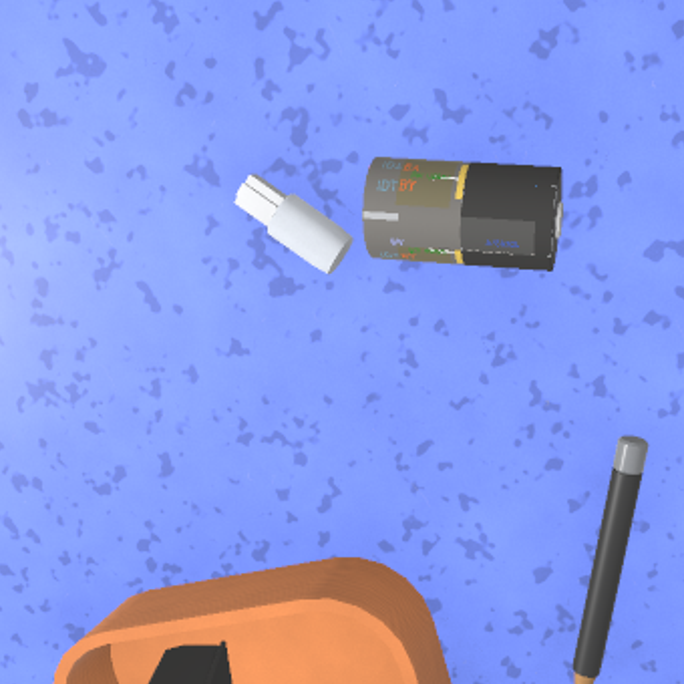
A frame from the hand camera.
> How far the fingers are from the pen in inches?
Approximately 8.7 inches
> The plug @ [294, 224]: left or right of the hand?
Left
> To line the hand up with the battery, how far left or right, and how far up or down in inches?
Left 0.2 inches, up 0.1 inches
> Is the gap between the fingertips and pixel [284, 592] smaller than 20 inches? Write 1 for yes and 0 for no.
1
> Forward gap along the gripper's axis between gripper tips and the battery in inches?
Approximately 7.7 inches
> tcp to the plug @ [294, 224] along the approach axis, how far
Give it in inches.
Approximately 8.7 inches
